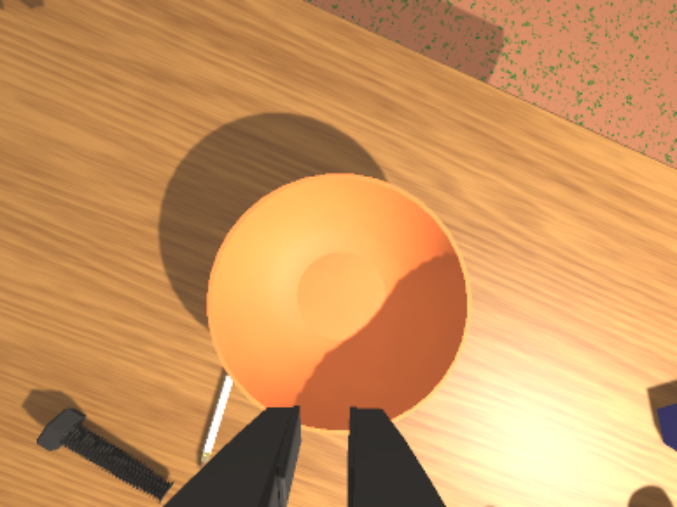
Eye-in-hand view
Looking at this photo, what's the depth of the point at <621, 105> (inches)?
From the viewpoint of this photo, the point at <621, 105> is 38.9in away.
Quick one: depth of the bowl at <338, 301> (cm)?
Measured from the camera, the bowl at <338, 301> is 32.5cm away.
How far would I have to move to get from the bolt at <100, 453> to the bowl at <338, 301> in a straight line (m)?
The real-world distance between the bolt at <100, 453> and the bowl at <338, 301> is approximately 0.233m.
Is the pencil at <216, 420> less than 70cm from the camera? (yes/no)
Yes.
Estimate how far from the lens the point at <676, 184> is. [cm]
The distance between the lens and the point at <676, 184> is 32.2cm.
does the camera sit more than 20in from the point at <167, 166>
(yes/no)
No.
